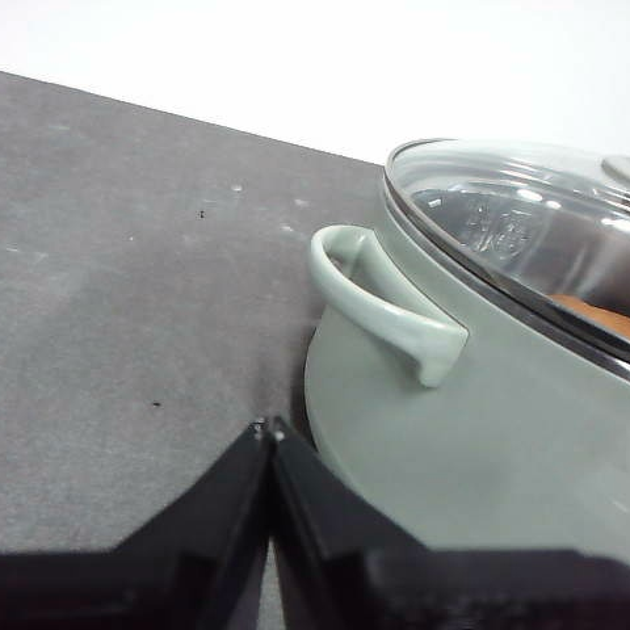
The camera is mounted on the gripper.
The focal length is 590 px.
Query: If a ripple spread out evenly in all directions from the camera, which object would it pass first, the steamer at pixel (495,435) or the lid at pixel (534,236)?
Result: the steamer
Query: Which half of the frame is the worse place to drop a tool that must not touch the steamer at pixel (495,435), left or right?
Result: right
Query: Would a student be correct in claiming the camera is closer to the lid at pixel (534,236) than to the steamer at pixel (495,435)?
Result: no
Query: When packing items in order from the camera's right side to its left side, would the gripper be packed after the lid at pixel (534,236)?
Result: yes
